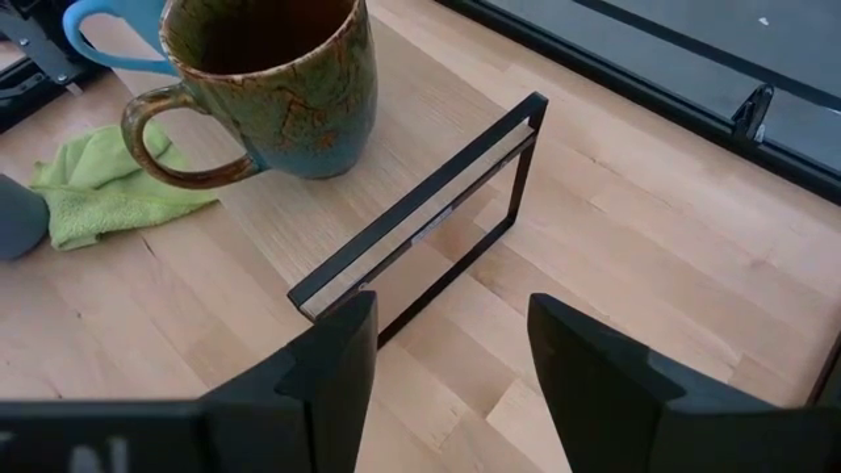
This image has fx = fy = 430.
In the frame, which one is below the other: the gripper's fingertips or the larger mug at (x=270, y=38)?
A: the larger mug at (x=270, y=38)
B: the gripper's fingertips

B

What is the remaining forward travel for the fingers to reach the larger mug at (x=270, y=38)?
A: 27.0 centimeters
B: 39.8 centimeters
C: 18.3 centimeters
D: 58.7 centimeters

C

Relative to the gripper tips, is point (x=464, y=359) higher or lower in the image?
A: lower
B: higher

A

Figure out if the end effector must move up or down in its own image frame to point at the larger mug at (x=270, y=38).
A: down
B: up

B

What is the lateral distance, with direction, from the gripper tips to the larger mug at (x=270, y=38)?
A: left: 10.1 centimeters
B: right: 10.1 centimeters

A

